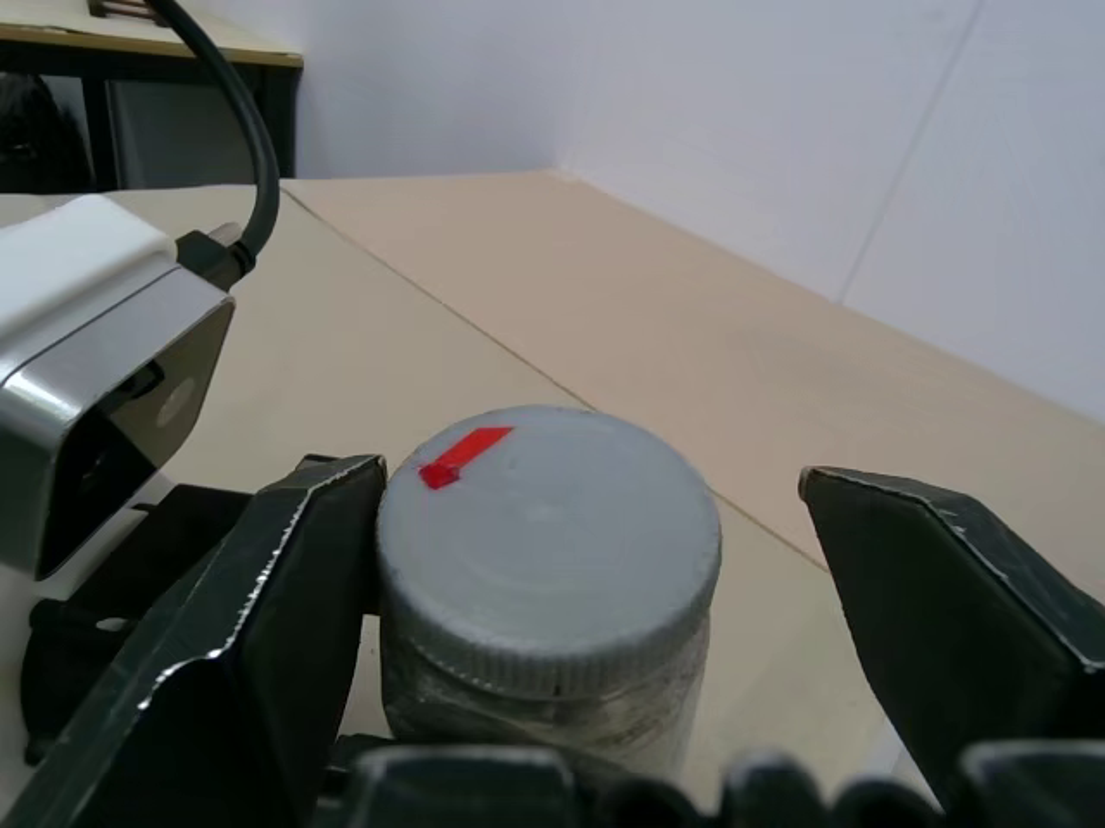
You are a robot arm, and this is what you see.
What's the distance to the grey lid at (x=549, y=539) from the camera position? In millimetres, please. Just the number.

79

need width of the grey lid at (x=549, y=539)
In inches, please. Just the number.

1.6

